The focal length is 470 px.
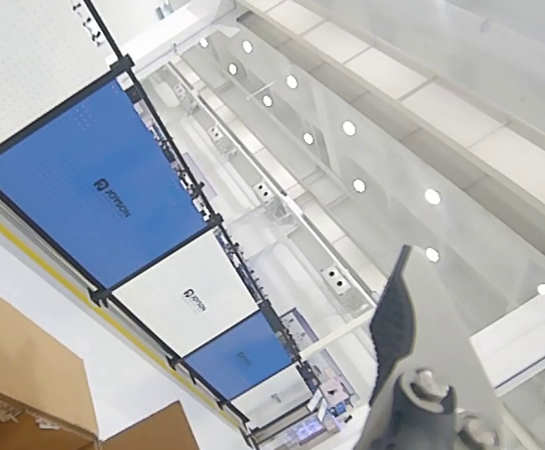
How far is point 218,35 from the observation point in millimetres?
10207

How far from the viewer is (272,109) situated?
10297mm

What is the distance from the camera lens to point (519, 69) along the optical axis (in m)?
7.261

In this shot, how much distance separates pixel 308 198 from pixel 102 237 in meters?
7.052

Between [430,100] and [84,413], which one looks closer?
[84,413]

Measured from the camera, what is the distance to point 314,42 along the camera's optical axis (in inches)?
350.13

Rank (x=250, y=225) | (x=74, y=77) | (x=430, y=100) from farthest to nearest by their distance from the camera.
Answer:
(x=250, y=225) → (x=430, y=100) → (x=74, y=77)

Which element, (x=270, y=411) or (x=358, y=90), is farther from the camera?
(x=358, y=90)

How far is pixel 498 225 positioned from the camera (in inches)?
309.87

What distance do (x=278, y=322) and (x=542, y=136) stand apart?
5.001 metres

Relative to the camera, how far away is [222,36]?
33.377ft

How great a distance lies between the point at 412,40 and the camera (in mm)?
8236

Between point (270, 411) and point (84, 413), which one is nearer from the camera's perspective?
point (84, 413)

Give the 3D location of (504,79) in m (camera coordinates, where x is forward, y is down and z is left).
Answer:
(7.532, -2.099, -3.296)

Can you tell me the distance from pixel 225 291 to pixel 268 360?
5.225ft

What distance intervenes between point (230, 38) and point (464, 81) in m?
4.678

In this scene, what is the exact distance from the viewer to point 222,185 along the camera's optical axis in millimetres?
9305

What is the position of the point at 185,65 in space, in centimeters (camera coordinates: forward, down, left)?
(1015.3, -352.7, 185.4)

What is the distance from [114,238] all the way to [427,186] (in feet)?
21.540

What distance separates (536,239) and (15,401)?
815.8 centimetres

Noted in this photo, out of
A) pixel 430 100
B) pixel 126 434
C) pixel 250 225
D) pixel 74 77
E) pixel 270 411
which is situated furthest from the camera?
pixel 250 225

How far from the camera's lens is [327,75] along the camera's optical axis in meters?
9.188

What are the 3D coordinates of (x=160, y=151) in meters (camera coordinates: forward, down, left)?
(2.942, -0.475, 0.703)
